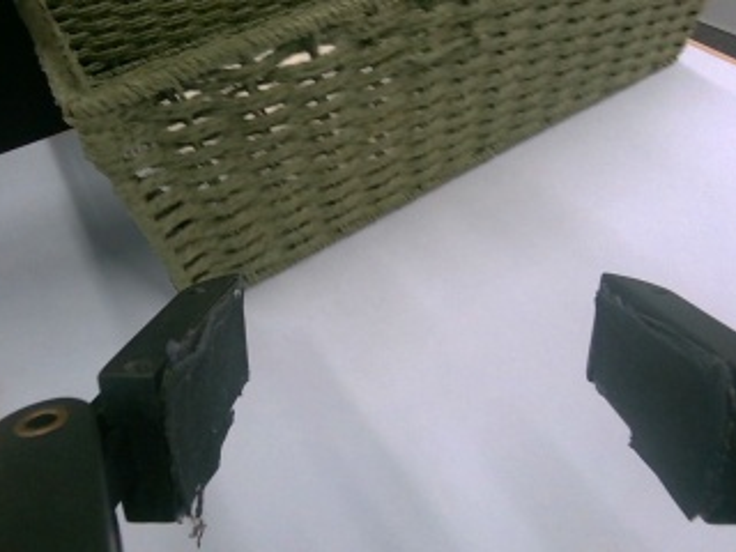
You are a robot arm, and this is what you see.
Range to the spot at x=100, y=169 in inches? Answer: 6.9 inches
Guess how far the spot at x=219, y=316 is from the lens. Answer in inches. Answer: 3.4 inches
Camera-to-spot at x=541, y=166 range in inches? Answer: 11.8 inches
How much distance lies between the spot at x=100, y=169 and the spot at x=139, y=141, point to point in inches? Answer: 0.7 inches
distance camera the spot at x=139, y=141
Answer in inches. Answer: 6.8 inches
